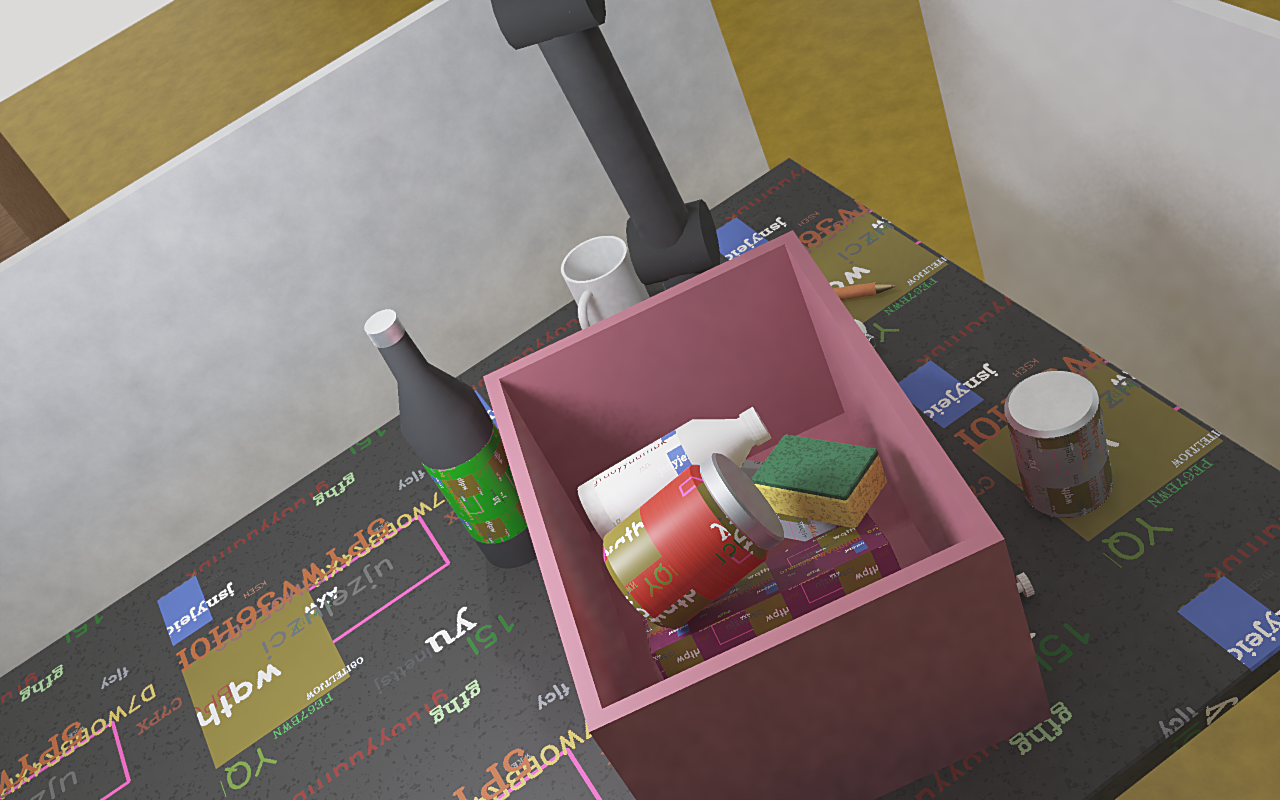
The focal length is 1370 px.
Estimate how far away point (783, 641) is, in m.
0.901
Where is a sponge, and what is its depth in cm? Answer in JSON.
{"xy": [821, 480], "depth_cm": 104.8}
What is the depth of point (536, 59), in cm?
155.0
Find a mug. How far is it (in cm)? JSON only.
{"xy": [607, 287], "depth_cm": 148.9}
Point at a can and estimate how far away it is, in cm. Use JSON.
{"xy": [1059, 443], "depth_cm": 109.3}
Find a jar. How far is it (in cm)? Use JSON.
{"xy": [691, 541], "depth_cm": 96.8}
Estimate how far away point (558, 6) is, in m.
1.106
